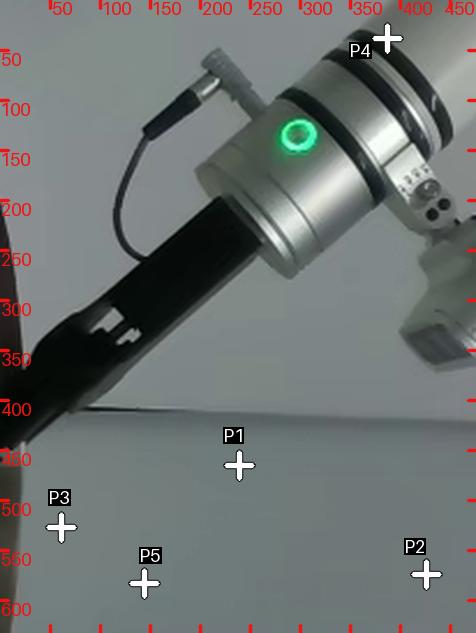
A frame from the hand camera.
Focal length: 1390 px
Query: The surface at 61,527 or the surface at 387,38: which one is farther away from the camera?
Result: the surface at 61,527
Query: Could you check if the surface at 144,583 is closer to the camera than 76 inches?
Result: yes
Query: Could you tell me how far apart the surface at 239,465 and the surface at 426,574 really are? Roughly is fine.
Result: 6 inches
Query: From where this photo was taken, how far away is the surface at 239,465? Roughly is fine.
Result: 38 inches
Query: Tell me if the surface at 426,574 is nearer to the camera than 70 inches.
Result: yes
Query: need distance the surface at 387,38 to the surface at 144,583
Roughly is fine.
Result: 17 inches
